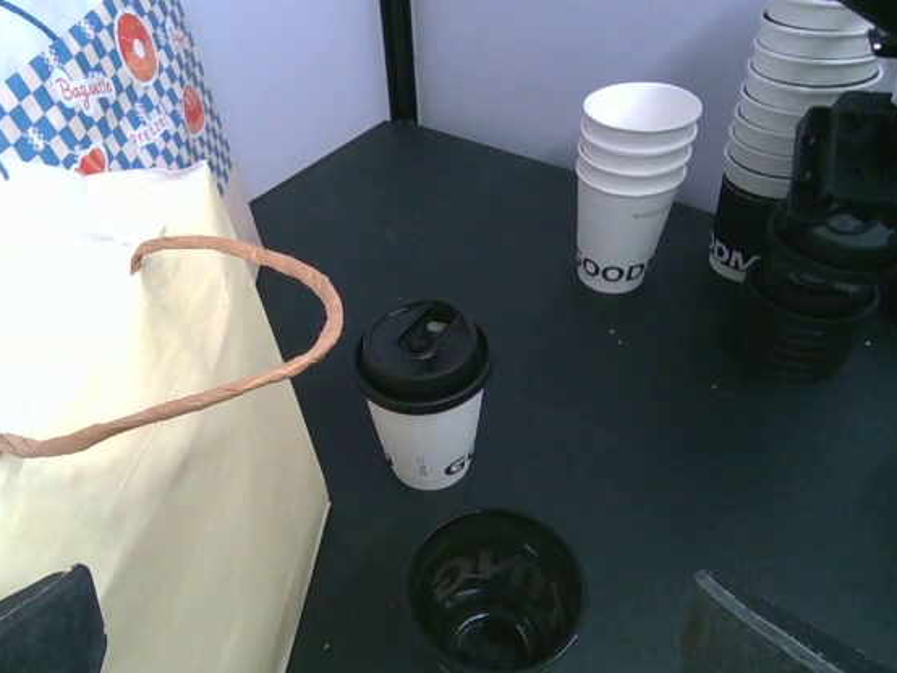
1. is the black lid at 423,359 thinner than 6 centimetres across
no
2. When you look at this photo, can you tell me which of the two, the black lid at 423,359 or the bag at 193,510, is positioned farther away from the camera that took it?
Between the black lid at 423,359 and the bag at 193,510, the greater distance from the camera belongs to the black lid.
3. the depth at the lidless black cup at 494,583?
The picture puts the lidless black cup at 494,583 at a depth of 38 centimetres.
